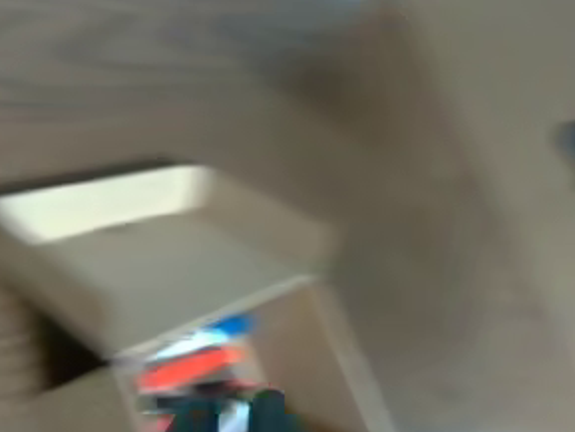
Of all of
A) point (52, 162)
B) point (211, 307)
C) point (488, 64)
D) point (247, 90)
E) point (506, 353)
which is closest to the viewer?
point (211, 307)

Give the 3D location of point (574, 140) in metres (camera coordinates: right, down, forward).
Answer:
(0.212, -0.057, 0.501)

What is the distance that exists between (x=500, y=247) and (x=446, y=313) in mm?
251

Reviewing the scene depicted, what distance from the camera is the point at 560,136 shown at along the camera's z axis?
1.003m

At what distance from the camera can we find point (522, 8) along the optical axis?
3.227 feet

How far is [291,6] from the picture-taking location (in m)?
0.847

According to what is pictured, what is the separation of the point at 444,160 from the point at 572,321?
33.0 cm

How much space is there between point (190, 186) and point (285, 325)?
0.145m

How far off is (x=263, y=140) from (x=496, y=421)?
460mm

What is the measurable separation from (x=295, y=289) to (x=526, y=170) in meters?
0.664

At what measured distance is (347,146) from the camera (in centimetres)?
81.9

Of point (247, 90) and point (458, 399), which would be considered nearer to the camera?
point (247, 90)

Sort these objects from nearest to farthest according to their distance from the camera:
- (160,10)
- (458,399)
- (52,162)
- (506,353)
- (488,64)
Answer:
(52,162)
(160,10)
(458,399)
(506,353)
(488,64)

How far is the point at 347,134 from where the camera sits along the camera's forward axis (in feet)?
2.720

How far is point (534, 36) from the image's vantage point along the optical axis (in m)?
0.984

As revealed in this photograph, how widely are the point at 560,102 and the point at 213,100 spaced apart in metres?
0.582

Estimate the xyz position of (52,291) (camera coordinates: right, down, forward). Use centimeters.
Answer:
(-14.1, 4.5, 37.7)

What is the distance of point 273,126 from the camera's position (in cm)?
71.7

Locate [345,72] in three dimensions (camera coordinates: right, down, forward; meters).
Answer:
(0.076, -0.196, 0.887)

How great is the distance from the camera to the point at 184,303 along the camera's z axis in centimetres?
41.5

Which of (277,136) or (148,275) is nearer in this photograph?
(148,275)

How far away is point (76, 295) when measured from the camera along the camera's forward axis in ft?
1.178

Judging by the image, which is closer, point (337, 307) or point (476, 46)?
point (337, 307)
